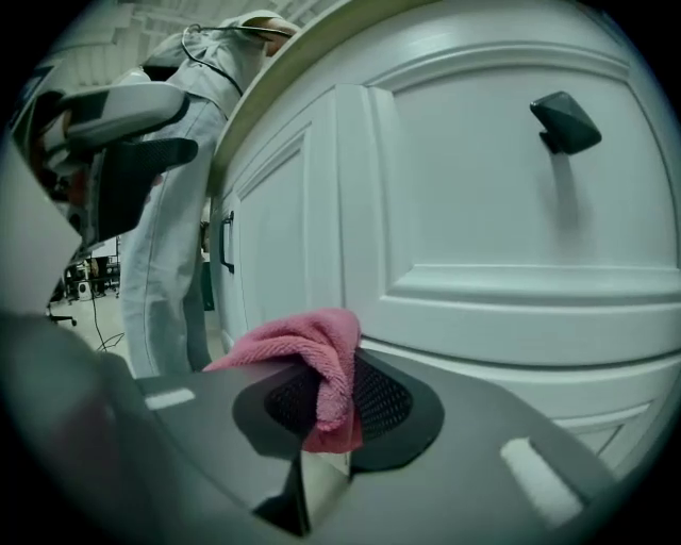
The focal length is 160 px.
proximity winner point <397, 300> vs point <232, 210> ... point <397, 300>
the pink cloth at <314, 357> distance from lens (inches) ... 3.3
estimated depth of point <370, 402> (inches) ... 3.1
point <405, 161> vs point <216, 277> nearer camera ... point <405, 161>
